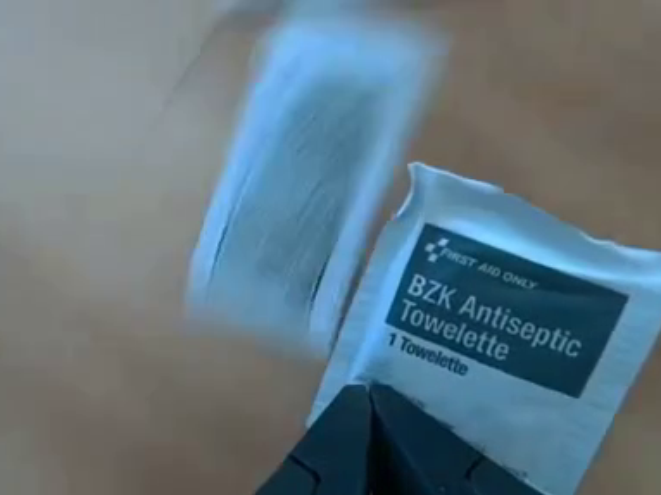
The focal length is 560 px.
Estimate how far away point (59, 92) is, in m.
0.13
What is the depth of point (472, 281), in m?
0.11
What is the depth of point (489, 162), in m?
0.12
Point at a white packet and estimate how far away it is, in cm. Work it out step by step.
Location: (511, 309)
Opposite edges: (359, 288), (627, 390)
Apparent span = √((627 − 359)² + (390 − 288)²) = 287 px
Actual span ≈ 5.7 cm
Depth = focal length × actual span ÷ apparent span = 560 × 5.7 ÷ 287 = 11.1 cm
